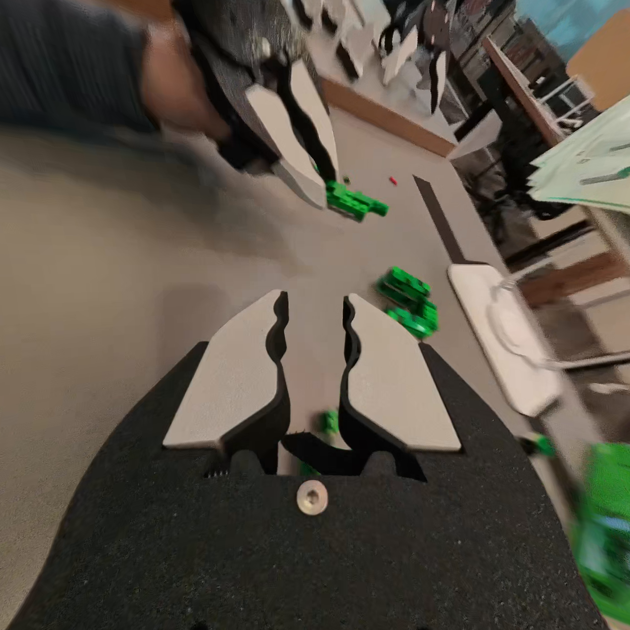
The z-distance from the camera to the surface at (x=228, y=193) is 0.253m.
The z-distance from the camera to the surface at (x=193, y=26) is 0.150m.
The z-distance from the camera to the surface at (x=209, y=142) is 0.265m.
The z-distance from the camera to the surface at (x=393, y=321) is 0.105m.
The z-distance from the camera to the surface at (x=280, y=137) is 0.182m.
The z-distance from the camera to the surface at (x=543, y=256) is 2.873m.
